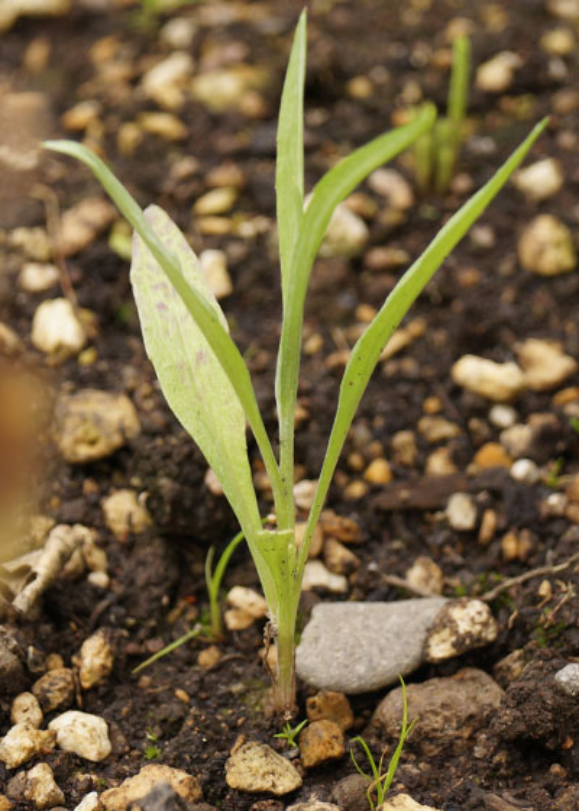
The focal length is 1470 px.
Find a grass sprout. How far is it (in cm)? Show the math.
Position in the image: (226, 371)
Opposite edges: (278, 707), (301, 18)
Apparent size = √((301 − 278)² + (707 − 18)²) = 689 px
True size ≈ 13.5 cm
Distance from the camera = focal length × true size / apparent size = 1470 × 13.5 / 689 = 28.8 cm
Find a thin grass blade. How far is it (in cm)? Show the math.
Position in the image: (394, 314)
Opposite edges: (298, 566), (546, 119)
Apparent size = √((546 − 298)² + (566 − 119)²) = 511 px
True size ≈ 9.3 cm
Distance from the camera = focal length × true size / apparent size = 1470 × 9.3 / 511 = 26.8 cm
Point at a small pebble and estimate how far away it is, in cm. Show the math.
Position in the image: (81, 734)
Opposite edges: (52, 720), (110, 749)
Apparent size = √((110 − 52)² + (749 − 720)²) = 65 px
True size ≈ 1.3 cm
Distance from the camera = focal length × true size / apparent size = 1470 × 1.3 / 65 = 29.4 cm
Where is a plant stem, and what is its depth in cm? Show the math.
Position in the image: (285, 669)
Opposite edges: (284, 719), (287, 617)
Apparent size = √((287 − 284)² + (719 − 617)²) = 102 px
True size ≈ 2.1 cm
Distance from the camera = focal length × true size / apparent size = 1470 × 2.1 / 102 = 30.3 cm
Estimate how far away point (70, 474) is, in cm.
35.6
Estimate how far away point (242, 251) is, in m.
0.413
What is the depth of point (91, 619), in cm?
32.9
